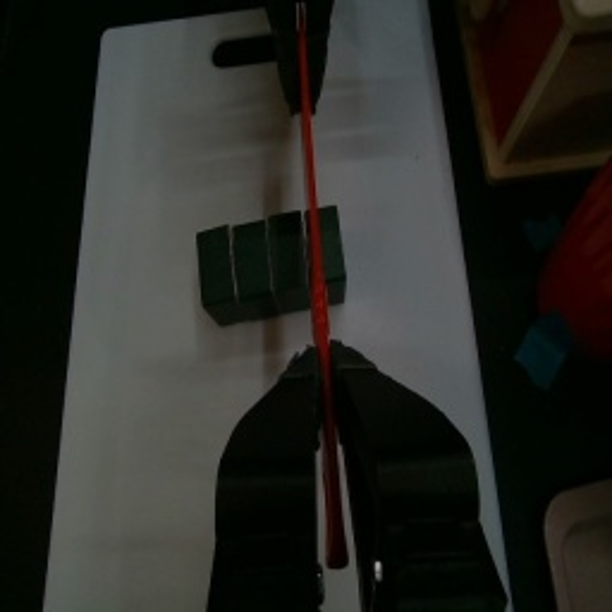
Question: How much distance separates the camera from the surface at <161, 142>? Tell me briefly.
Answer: The camera is 0.290 meters from the surface at <161, 142>.

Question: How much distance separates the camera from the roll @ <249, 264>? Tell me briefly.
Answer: The camera is 0.223 meters from the roll @ <249, 264>.

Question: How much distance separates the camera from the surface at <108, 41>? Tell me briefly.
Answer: The camera is 0.315 meters from the surface at <108, 41>.

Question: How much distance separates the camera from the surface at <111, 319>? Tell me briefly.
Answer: The camera is 0.260 meters from the surface at <111, 319>.

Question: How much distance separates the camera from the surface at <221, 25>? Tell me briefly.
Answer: The camera is 0.311 meters from the surface at <221, 25>.

